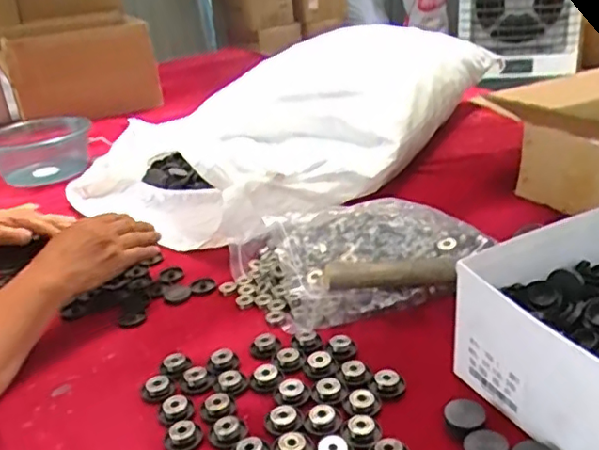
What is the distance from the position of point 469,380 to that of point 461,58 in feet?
3.03

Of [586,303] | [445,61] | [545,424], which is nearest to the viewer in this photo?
[545,424]

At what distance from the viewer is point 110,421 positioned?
0.54 meters

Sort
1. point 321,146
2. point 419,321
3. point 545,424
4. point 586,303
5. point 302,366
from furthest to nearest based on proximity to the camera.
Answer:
1. point 321,146
2. point 419,321
3. point 302,366
4. point 586,303
5. point 545,424

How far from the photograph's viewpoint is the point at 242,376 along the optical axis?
57.6 cm

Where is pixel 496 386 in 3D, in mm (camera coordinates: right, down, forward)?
(167, 137, 502)

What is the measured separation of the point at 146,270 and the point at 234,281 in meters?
0.14

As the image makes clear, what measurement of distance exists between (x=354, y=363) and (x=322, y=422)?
0.246 ft

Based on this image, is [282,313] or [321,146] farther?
[321,146]

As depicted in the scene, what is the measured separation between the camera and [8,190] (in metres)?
1.19

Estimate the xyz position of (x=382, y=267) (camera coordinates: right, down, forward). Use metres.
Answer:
(0.090, 0.046, 0.641)

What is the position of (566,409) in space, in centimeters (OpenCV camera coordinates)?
(19.3, 13.4, 42.7)

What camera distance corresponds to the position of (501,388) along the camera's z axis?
49.6 centimetres

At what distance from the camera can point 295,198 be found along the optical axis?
2.809ft

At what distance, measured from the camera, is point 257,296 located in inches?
27.93

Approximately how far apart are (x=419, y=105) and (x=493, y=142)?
0.18 meters

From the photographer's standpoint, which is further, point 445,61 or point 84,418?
point 445,61

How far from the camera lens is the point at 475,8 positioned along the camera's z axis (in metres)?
2.65

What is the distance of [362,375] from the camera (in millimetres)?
561

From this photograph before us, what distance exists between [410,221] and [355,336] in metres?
0.16

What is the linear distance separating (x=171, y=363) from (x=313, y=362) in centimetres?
14.4

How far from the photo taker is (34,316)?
60.5 centimetres

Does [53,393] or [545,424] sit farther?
[53,393]
